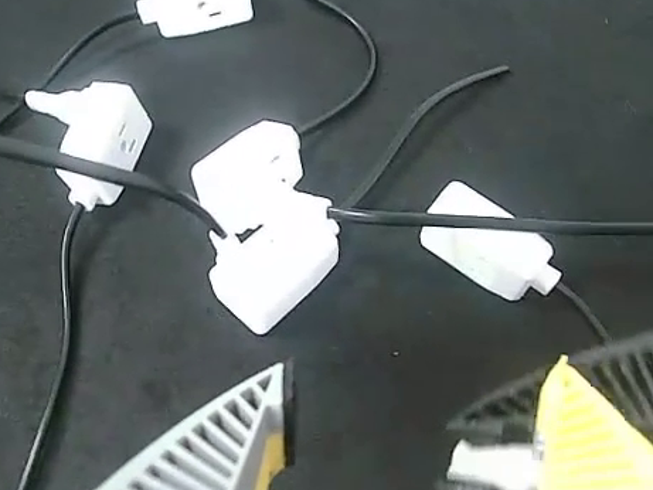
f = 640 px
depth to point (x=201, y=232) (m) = 0.28
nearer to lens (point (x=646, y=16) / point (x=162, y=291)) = point (x=162, y=291)
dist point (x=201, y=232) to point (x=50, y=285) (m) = 0.07
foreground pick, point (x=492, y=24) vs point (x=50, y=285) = point (x=50, y=285)
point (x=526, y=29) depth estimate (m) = 0.34
